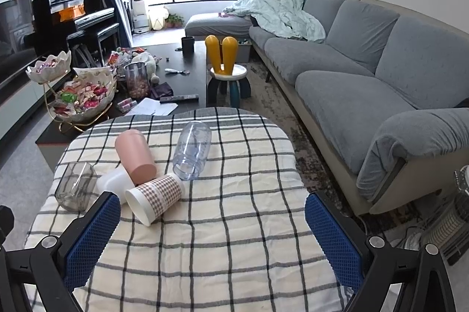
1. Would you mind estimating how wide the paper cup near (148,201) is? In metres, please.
0.057 m.
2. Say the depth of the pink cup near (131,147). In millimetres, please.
445 mm.
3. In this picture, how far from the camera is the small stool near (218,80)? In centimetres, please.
154.7 cm.
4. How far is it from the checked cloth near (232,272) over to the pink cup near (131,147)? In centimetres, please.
30.4 cm.
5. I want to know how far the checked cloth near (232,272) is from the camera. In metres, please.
0.294 m.
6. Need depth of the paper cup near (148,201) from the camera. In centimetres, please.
34.3 cm.
